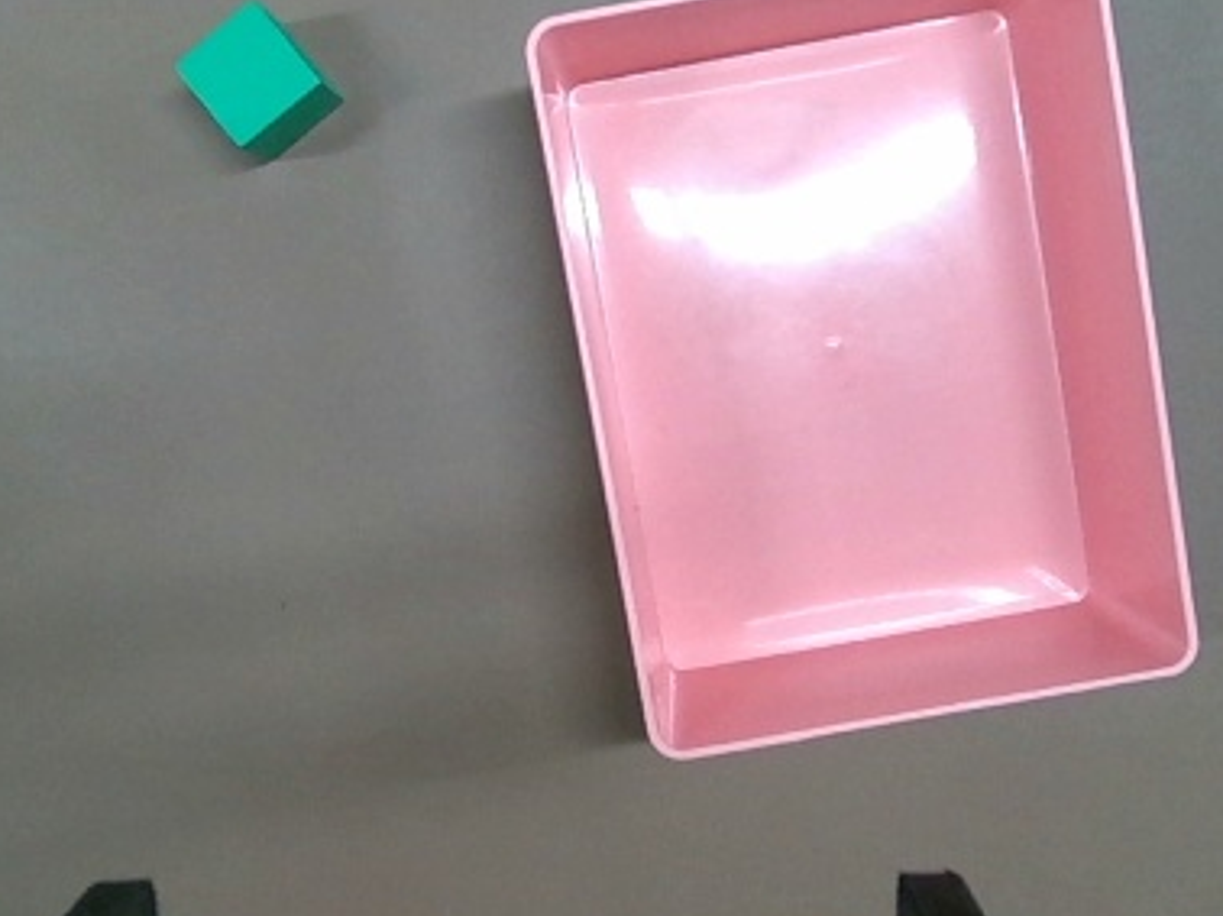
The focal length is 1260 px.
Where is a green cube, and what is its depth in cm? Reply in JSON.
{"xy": [250, 76], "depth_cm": 57.0}
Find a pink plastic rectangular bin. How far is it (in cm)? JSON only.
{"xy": [846, 192], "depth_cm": 61.4}
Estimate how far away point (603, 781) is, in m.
0.649
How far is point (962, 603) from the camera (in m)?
0.633
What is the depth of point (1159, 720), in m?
0.640
